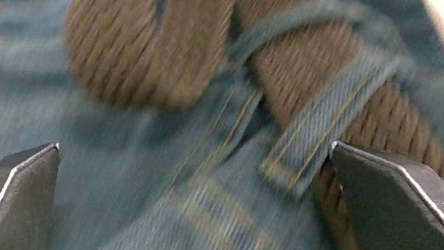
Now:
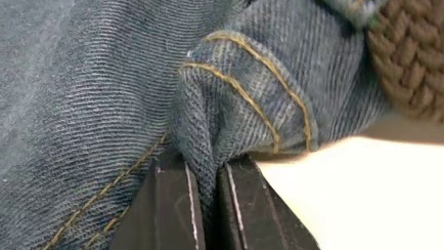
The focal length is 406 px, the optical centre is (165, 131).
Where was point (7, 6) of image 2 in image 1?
out of view
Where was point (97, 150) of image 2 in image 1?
out of view
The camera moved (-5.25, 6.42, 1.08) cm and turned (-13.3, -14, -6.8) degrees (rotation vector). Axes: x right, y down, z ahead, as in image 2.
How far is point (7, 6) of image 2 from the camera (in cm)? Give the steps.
Same point in image 1: out of view, so can't triangulate
Depth by eye ≈ 15.9 cm
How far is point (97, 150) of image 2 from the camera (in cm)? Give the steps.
Same point in image 1: out of view, so can't triangulate
Depth by eye ≈ 9.5 cm
